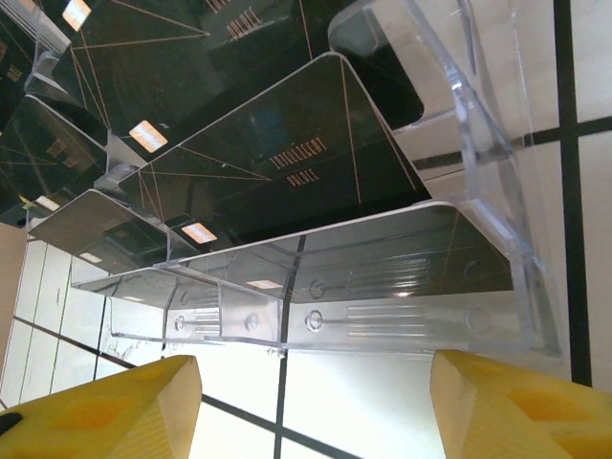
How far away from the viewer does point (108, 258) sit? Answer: 16.6 cm
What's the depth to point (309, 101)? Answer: 7.8 cm
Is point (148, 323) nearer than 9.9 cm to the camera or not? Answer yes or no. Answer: No
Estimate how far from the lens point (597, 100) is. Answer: 9.5 cm
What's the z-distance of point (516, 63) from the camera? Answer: 11.0 cm
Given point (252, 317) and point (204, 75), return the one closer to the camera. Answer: Point (204, 75)
